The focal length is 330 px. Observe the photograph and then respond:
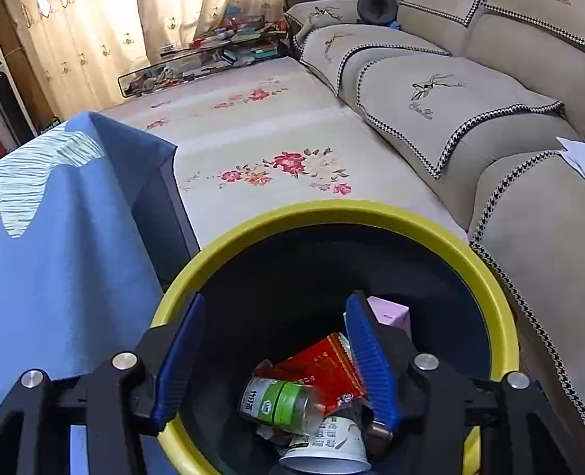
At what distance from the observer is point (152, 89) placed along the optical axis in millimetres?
2070

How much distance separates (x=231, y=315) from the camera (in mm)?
263

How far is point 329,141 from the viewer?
1216 mm

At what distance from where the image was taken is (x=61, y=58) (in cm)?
186.5

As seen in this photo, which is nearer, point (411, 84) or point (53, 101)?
point (411, 84)

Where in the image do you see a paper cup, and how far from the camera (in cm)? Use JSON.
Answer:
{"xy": [326, 447], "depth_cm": 26.0}

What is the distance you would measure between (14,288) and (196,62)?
92.91 inches

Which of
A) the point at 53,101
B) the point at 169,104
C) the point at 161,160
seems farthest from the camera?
the point at 53,101

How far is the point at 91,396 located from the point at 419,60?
127.8cm

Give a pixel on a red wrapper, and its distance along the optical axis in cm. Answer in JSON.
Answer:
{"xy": [320, 365], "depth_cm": 30.1}

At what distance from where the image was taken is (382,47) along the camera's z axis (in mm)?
1190

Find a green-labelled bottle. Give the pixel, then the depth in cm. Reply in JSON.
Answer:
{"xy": [278, 402], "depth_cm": 27.1}

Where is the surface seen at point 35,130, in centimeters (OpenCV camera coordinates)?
(-203.3, -82.1, 188.0)

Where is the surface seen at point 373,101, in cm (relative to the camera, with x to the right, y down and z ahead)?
(29.4, -47.9, 106.8)

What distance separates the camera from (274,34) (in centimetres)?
204.7

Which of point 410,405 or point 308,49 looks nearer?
point 410,405

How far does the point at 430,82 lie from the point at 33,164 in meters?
1.00

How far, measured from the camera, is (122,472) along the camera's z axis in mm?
41

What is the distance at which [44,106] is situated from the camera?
197.1 centimetres

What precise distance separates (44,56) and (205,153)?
6.823 ft
